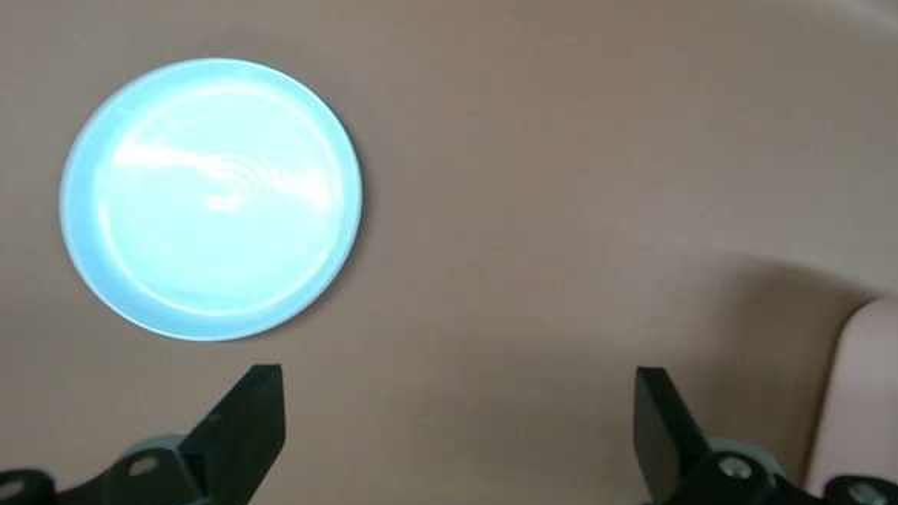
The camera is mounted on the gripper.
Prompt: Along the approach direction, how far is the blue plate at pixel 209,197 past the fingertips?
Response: Around 9.4 inches to go.

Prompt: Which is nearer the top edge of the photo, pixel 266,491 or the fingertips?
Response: The fingertips are nearer the top of the photo than pixel 266,491.

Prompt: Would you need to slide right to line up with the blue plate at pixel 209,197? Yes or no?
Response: no

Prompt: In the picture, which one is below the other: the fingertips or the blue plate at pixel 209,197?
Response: In the picture, the fingertips are below the blue plate at pixel 209,197.

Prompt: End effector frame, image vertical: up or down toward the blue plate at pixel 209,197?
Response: Move the hand up.

